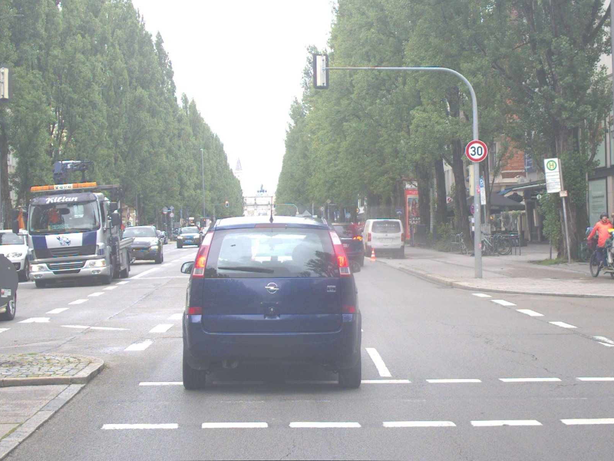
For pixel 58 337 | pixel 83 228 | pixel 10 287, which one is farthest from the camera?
pixel 83 228

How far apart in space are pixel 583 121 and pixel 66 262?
17.7 metres

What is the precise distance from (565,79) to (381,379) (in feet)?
109

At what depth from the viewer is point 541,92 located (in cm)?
4524

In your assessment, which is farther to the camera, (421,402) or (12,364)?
(12,364)

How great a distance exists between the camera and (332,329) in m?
11.5

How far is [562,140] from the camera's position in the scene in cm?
4636

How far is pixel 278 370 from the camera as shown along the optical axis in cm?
1142

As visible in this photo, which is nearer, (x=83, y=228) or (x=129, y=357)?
(x=129, y=357)

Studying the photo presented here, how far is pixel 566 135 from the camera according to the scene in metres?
44.7

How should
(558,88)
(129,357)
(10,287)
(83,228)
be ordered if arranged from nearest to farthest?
1. (10,287)
2. (129,357)
3. (83,228)
4. (558,88)

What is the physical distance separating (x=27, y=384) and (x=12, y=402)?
86 centimetres

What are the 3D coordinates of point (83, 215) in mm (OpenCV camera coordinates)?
(-6442, -426, 37827)

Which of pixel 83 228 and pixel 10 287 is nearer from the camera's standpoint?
pixel 10 287

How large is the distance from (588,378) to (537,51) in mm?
32197

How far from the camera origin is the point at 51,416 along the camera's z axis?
10.8 metres

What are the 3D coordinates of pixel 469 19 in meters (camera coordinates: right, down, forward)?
(5.67, -7.33, 45.97)

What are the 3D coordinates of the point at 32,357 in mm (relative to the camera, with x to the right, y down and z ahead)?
(-3118, 1438, 14911)

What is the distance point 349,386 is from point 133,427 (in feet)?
7.41

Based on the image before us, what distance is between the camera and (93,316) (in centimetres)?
2454

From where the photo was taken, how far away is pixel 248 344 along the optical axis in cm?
1148

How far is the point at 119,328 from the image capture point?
2062 cm

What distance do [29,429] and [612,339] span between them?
1029 centimetres
